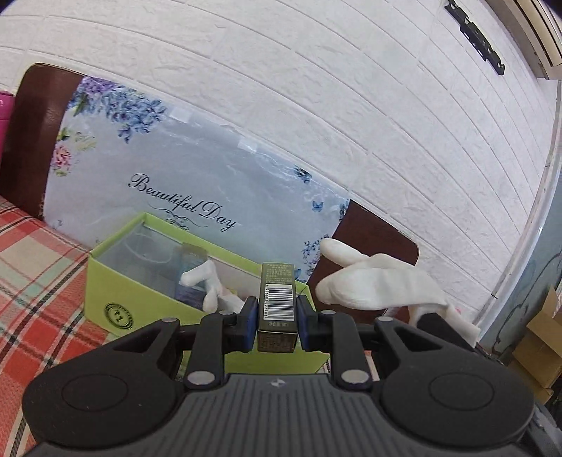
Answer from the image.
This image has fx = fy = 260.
distance camera to the barcode label near (x=276, y=309): 133 millimeters.
foreground pick, the spot at (x=434, y=104) vs the spot at (x=250, y=59): The spot at (x=250, y=59).
far object the spot at (x=304, y=359) vs the open lime-green cardboard box near (x=137, y=302): The spot at (x=304, y=359).
depth to the white glove near (x=207, y=281): 274 millimeters.
lens-to-white brick wall near (x=281, y=88) distance: 352 millimeters.
more distant of the spot at (x=117, y=313) / the spot at (x=401, y=396): The spot at (x=117, y=313).
estimated depth of the spot at (x=151, y=215): 353 millimeters.
